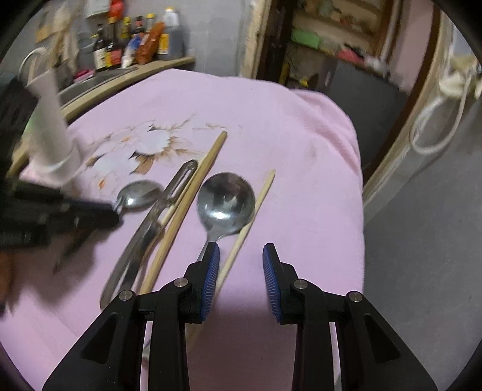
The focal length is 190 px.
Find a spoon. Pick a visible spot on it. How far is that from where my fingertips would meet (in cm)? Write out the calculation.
Where the fingertips would meet: at (240, 251), depth ~ 12.9 cm
Spoon: at (226, 200), depth ~ 13.2 cm
Forward = object depth - fingertip depth = 13.2 - 12.9 = 0.3 cm
Right of the fingertips ~ -1.0 cm
Down from the fingertips ~ -3.7 cm
Straight-line distance = sqrt(forward**2 + right**2 + down**2) = sqrt(0.3**2 + (-1.0)**2 + (-3.7)**2) = 3.8 cm
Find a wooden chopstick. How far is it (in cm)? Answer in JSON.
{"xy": [193, 188], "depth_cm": 15.8}
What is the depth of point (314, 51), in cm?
123.9
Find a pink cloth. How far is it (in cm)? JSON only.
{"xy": [310, 213], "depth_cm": 15.4}
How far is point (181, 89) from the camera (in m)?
0.30
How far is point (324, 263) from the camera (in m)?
0.13
